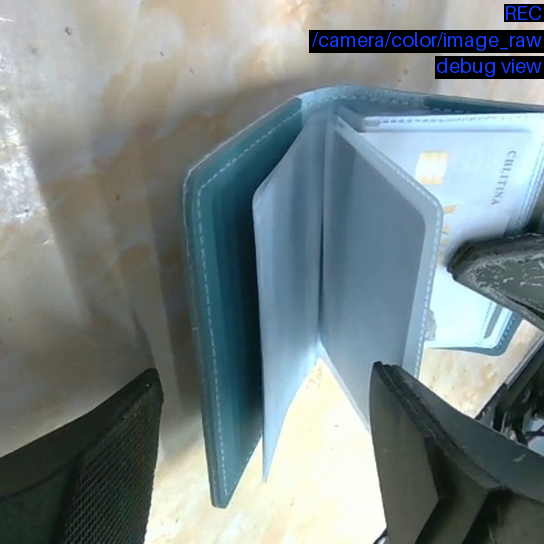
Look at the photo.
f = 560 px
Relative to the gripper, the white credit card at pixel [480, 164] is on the right.
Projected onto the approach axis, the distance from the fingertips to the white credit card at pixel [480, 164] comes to 49 mm.
